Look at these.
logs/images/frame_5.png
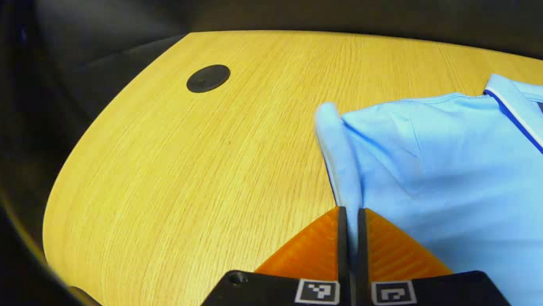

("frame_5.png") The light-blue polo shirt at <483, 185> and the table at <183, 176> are 21 cm apart.
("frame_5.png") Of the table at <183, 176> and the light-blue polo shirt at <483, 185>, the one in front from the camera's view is the light-blue polo shirt.
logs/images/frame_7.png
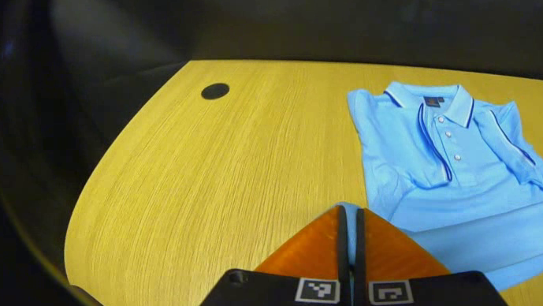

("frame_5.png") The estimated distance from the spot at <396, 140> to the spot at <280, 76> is 13 cm.
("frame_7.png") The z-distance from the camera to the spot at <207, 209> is 27 cm.
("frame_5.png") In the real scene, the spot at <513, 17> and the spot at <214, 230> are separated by 40 cm, point to point.
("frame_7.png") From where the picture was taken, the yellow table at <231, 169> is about 30 cm away.
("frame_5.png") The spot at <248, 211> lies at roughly 15 cm from the camera.
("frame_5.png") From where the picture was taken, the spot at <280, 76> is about 24 cm away.
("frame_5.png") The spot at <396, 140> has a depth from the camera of 17 cm.
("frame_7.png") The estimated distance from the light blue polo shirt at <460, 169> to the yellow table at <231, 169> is 28 cm.
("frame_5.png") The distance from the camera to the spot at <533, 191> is 11 cm.
